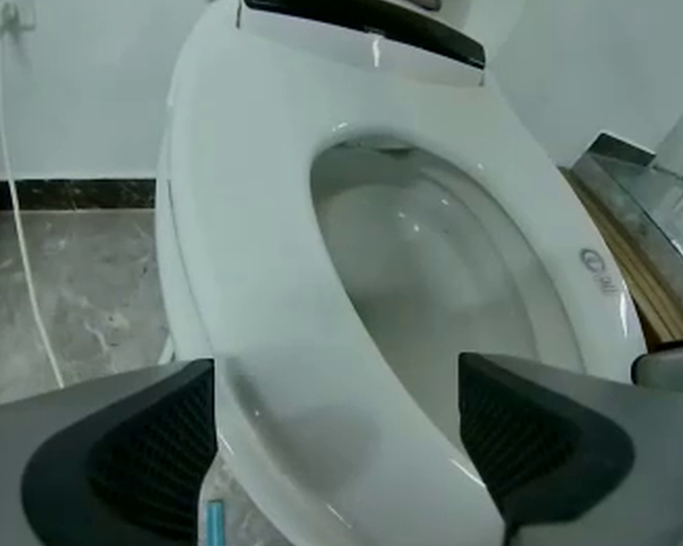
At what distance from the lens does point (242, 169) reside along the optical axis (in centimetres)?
17.7

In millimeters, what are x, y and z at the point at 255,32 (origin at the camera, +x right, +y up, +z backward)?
(-79, 210, -224)

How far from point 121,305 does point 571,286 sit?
25.99 inches

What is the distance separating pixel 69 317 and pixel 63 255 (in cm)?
15.0

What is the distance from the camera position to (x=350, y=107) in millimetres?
255

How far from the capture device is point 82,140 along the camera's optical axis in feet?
1.523

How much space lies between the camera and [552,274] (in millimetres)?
246

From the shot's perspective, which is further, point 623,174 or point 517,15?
point 623,174

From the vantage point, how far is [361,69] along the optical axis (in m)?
0.267

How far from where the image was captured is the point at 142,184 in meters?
0.591

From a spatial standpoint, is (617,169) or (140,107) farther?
(617,169)

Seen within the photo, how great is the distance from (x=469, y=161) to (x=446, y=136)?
35mm

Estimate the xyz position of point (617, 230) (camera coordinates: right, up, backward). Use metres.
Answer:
(0.927, 0.103, -0.859)

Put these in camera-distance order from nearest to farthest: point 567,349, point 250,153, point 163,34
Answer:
point 250,153 → point 567,349 → point 163,34

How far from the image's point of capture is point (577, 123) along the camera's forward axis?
83.8cm

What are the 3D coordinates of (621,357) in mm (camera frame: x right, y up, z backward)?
(212, -75, -199)

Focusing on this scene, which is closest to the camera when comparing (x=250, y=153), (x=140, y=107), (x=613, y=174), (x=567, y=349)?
(x=250, y=153)

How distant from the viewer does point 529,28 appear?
507mm

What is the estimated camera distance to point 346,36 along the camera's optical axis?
0.810 feet

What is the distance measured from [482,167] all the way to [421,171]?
0.270ft

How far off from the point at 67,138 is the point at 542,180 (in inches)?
30.07

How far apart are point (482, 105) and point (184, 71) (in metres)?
0.322
